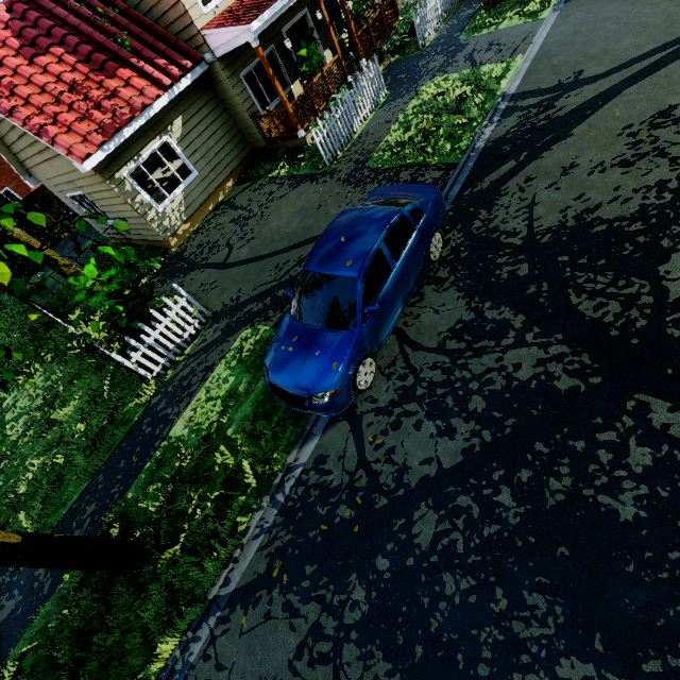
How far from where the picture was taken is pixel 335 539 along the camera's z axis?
435 cm

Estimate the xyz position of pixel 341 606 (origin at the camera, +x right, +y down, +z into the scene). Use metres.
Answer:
(0.02, 3.06, 3.91)

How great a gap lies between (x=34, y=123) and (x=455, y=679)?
13.8 meters

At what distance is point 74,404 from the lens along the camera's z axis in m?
8.69

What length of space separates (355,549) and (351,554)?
0.24 feet

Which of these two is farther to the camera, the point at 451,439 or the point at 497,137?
the point at 497,137

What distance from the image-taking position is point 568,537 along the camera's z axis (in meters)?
3.40

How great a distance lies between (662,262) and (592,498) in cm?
334

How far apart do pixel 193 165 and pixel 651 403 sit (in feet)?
43.7

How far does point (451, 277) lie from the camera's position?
5988 millimetres

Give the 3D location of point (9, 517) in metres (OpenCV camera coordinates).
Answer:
(-7.15, 3.84, 7.34)

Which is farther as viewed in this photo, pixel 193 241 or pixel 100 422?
pixel 193 241

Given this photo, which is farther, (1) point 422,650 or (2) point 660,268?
(2) point 660,268

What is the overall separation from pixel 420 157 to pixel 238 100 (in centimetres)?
708

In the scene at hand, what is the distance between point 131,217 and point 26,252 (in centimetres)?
1182

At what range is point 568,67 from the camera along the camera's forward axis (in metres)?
8.12

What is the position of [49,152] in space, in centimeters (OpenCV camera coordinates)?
(-871, -562, 1020)

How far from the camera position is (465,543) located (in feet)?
12.3

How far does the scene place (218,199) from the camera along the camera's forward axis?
12.5 m

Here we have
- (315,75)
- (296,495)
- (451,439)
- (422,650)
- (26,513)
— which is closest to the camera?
(422,650)

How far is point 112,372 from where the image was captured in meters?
8.52

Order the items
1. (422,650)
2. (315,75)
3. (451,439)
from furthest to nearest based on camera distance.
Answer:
(315,75) > (451,439) > (422,650)

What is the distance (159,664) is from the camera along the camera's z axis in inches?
170
